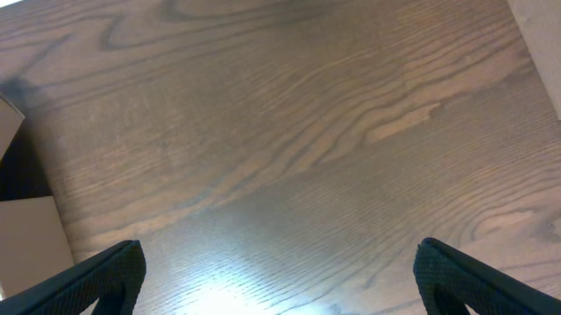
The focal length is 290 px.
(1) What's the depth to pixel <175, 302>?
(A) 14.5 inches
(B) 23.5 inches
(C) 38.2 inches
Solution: A
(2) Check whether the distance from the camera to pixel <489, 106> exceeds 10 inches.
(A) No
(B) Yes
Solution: B
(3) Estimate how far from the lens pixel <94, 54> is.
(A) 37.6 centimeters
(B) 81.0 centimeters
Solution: A
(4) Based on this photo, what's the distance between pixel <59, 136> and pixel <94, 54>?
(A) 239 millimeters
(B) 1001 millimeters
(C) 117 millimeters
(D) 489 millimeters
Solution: C
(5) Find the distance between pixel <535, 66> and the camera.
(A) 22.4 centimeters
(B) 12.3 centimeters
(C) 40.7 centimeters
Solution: C
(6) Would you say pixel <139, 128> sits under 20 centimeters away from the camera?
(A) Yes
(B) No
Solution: B
